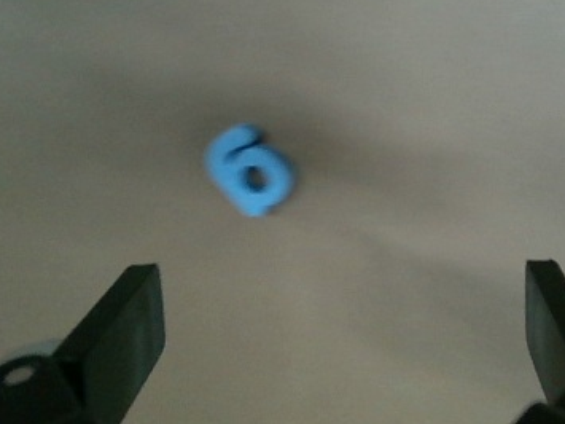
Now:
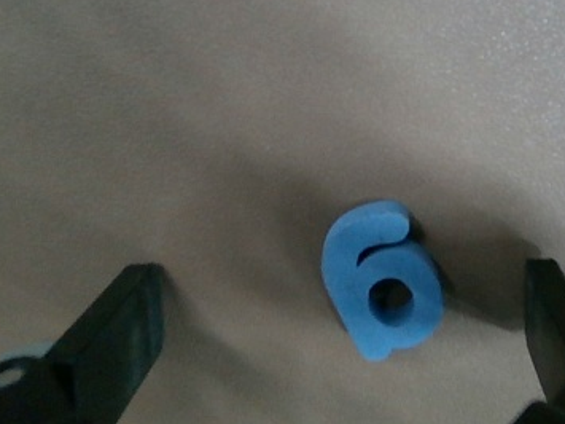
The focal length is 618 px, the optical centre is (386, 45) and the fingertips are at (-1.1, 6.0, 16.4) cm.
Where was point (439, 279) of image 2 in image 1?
[285, 162]
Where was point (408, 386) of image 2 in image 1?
[281, 229]
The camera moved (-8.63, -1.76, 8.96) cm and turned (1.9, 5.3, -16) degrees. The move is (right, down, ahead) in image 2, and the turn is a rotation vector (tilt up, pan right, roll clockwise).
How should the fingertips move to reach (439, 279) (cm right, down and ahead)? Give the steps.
Same point in image 1: (285, 162)
Lens distortion: small
With the camera's turn undone = (285, 162) rotated by (-1.9, -5.3, 16) degrees = (193, 144)
Disparity in x = 193 - 439 = -246 px
Pixels from centre = 193 - 386 = -193 px
Depth = (focal length × move right - pixels from centre × move ahead) / disparity = (618 × (-8.63) - (-193) × 8.96) / (-246) = (-5333.34 - (-1729.28)) / (-246) = -3604.06 / (-246) = 14.7 cm
Right of the camera = (x - centre x) × depth / focal length = (439 - 386) × 14.7 / 618 = 1.3 cm
Down from the camera = (y - centre y) × depth / focal length = (279 - 45) × 14.7 / 618 = 5.6 cm
From the fingertips = (right, down, depth) - fingertips = (1.3, 5.6, 14.7) - (-1.1, 6.0, 16.4) = (2.4, -0.4, -1.7) cm
Between the fingers? maybe
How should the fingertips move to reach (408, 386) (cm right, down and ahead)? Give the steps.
Same point in image 1: (281, 229)
Lens distortion: small
With the camera's turn undone = (281, 229) rotated by (-1.9, -5.3, 16) degrees = (169, 210)
Disparity in x = 169 - 408 = -239 px
Pixels from centre = 169 - 386 = -217 px
Depth = (focal length × move right - pixels from centre × move ahead) / disparity = (618 × (-8.63) - (-217) × 8.96) / (-239) = (-5333.34 - (-1944.32)) / (-239) = -3389.02 / (-239) = 14.2 cm
Right of the camera = (x - centre x) × depth / focal length = (408 - 386) × 14.2 / 618 = 0.5 cm
Down from the camera = (y - centre y) × depth / focal length = (386 - 45) × 14.2 / 618 = 7.8 cm
From the fingertips = (right, down, depth) - fingertips = (0.5, 7.8, 14.2) - (-1.1, 6.0, 16.4) = (1.6, 1.8, -2.2) cm
Between the fingers? maybe
